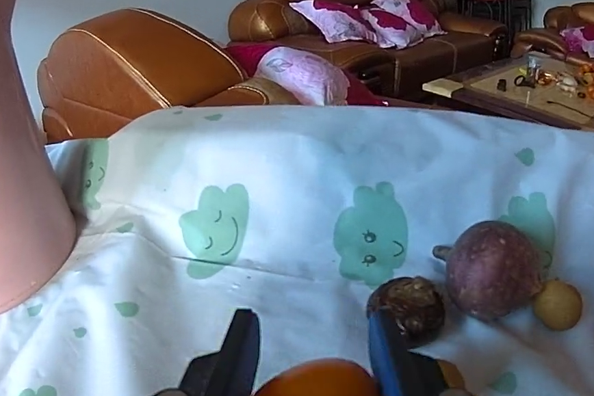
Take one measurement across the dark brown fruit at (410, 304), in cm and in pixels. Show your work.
True size ≈ 3.7 cm
Opposite edges: (383, 284), (443, 329)
Size in the image = √((443 − 383)² + (329 − 284)²) = 75 px
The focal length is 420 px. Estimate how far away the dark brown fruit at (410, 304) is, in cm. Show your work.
Distance = focal length × true size ÷ size in the image = 420 × 3.7 ÷ 75 = 20.7 cm
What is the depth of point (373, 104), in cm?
146.0
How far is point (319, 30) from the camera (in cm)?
222.9
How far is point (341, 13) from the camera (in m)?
2.198
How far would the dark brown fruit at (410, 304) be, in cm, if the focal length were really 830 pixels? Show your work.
Distance = focal length × true size ÷ size in the image = 830 × 3.7 ÷ 75 = 40.9 cm
